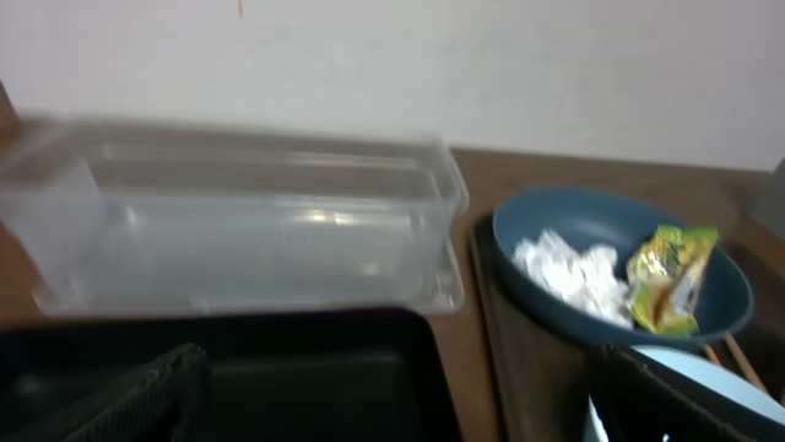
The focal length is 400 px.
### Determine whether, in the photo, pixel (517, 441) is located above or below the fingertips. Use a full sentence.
In the photo, pixel (517, 441) is below the fingertips.

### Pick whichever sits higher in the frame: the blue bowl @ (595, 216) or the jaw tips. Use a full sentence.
The blue bowl @ (595, 216) is higher in the frame.

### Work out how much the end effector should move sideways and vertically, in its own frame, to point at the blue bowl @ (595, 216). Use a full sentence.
The gripper should go 8 in to the right and 4 in down.

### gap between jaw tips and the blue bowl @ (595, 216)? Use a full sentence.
The separation between the fingertips and the blue bowl measures 15 in.

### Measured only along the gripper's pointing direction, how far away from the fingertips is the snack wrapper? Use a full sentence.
The gripper's remaining advance to be level with the snack wrapper is 8 in.

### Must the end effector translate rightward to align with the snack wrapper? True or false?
True.

